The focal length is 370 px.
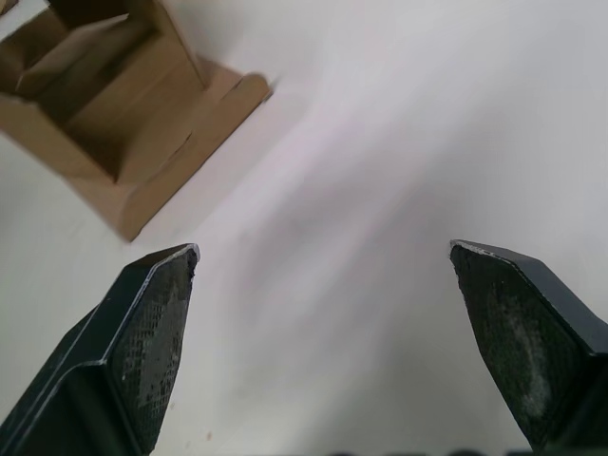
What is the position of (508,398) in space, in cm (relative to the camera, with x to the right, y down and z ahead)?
(4.1, 3.5, 7.5)

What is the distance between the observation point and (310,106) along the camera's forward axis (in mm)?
167

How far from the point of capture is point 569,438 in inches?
2.38

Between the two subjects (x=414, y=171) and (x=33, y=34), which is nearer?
(x=414, y=171)

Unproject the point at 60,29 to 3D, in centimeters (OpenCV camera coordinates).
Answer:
(-16.1, -12.9, 23.9)

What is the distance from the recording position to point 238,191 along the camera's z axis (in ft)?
0.518

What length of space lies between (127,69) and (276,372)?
189mm

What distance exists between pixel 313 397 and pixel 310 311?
2.7cm

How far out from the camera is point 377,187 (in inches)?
5.55

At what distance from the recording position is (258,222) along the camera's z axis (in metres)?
0.148

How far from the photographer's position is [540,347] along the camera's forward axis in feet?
0.217

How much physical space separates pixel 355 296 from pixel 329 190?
0.146 feet

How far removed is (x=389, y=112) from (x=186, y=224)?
0.319 ft

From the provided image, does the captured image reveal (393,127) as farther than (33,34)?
No

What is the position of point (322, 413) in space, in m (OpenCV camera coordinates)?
(0.005, 0.055, 0.109)

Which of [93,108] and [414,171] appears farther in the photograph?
[93,108]

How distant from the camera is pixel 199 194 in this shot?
163 millimetres

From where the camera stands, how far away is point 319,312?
0.123 meters

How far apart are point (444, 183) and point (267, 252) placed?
69 mm

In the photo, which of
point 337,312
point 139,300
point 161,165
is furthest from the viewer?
point 161,165

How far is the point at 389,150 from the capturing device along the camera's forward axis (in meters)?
0.147

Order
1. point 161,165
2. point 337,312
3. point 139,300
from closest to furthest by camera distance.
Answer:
point 139,300
point 337,312
point 161,165

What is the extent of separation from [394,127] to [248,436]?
0.122 meters
